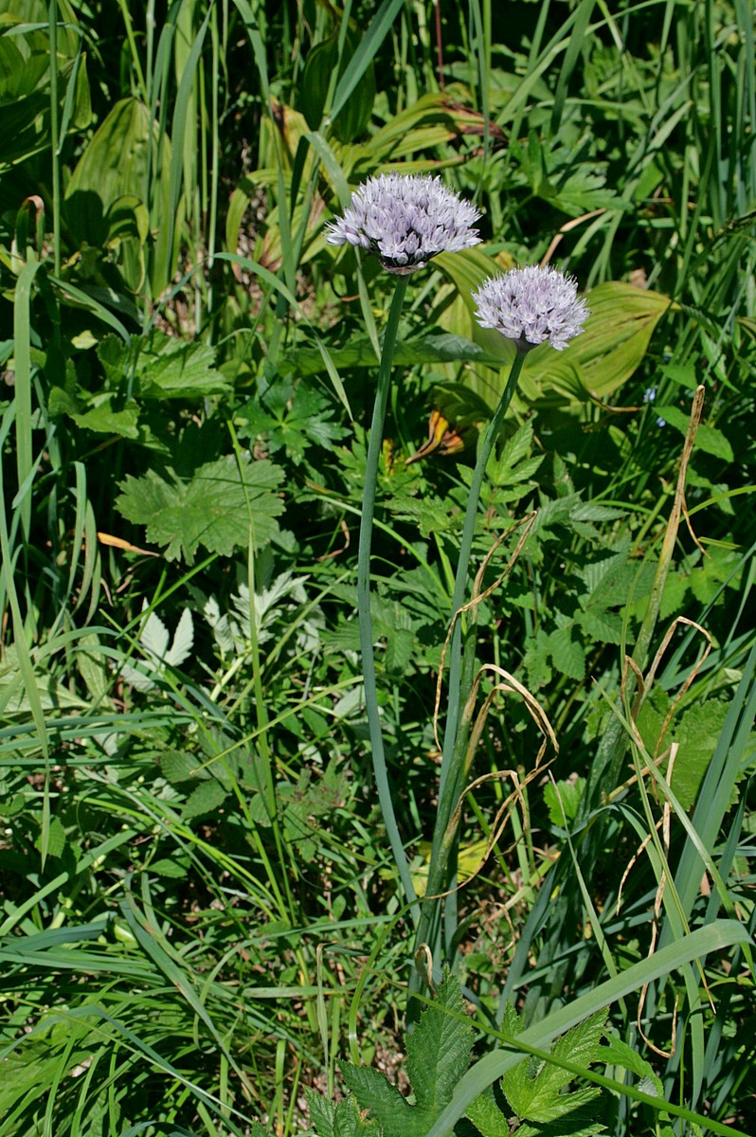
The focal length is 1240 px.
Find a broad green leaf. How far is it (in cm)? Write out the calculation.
Position in the image: (120, 180)
Edge pixels: (127, 98), (127, 282)
Size in pixels = 282 - 98 = 184 px
Actual size ≈ 8.0 cm
Depth = focal length × actual size / size in pixels = 1240 × 8.0 / 184 = 53.9 cm
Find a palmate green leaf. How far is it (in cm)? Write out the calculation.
Position in the image: (206, 507)
Edge pixels: (120, 513), (280, 501)
Size in pixels = √((280 - 120)² + (513 - 501)²) = 160 px
Actual size ≈ 6.3 cm
Depth = focal length × actual size / size in pixels = 1240 × 6.3 / 160 = 48.8 cm
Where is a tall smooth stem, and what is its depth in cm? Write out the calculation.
Position in the image: (366, 590)
Edge pixels: (398, 277), (407, 899)
Size in pixels = √((407 - 398)² + (899 - 277)²) = 622 px
Actual size ≈ 18.4 cm
Depth = focal length × actual size / size in pixels = 1240 × 18.4 / 622 = 36.7 cm
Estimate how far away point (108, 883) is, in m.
0.476
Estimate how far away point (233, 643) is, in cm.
50.1
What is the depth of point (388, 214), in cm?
33.3
